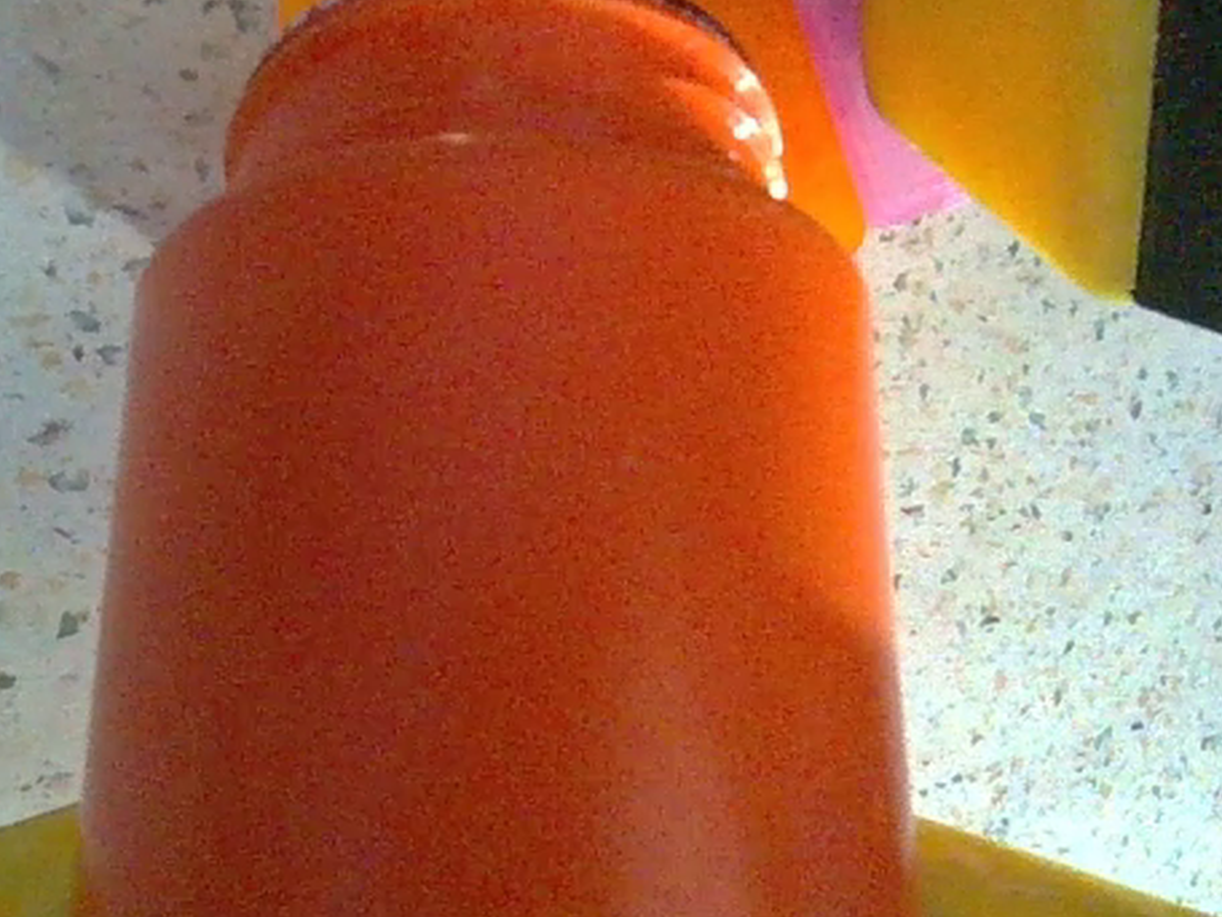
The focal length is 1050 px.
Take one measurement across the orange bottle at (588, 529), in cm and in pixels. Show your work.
True span ≈ 4.5 cm
Edges: (113, 529), (885, 529)
Apparent span = 885 - 113 = 772 px
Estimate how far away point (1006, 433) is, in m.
0.16
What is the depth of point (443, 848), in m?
0.05
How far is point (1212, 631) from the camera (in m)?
0.19
